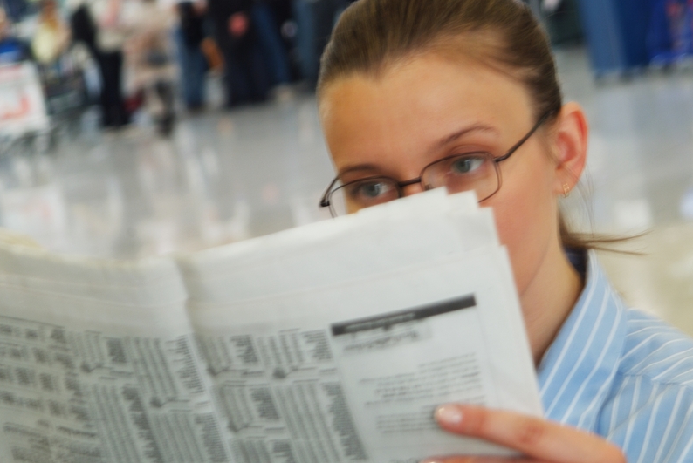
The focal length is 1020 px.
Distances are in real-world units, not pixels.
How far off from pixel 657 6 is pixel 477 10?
23.7 ft

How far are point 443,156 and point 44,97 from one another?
37.2ft

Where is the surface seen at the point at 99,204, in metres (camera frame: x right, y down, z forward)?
(-1.62, -0.18, 6.71)

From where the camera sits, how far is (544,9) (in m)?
11.1

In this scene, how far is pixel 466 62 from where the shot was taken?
39.4 inches

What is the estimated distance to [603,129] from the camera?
5768 millimetres

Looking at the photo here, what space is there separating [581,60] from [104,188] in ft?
16.9

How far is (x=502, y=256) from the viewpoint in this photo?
2.16ft

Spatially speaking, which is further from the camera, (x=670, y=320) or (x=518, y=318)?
(x=670, y=320)

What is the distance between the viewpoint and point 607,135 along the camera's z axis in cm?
555

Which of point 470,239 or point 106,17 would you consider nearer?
point 470,239

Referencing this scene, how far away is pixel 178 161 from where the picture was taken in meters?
8.18

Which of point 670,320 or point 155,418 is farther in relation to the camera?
point 670,320

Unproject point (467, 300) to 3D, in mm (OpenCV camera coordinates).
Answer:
(79, 45, 668)

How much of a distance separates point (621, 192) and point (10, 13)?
1834 cm

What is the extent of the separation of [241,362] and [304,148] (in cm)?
662

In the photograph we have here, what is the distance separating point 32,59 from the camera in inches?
503

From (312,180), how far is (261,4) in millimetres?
6845

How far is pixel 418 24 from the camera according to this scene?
103cm

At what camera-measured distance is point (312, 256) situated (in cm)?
69

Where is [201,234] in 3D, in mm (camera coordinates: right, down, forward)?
(-717, 13, 5043)

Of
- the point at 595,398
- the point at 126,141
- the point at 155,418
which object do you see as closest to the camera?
the point at 155,418

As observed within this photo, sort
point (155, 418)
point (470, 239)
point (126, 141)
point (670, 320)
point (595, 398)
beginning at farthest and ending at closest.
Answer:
point (126, 141)
point (670, 320)
point (595, 398)
point (155, 418)
point (470, 239)
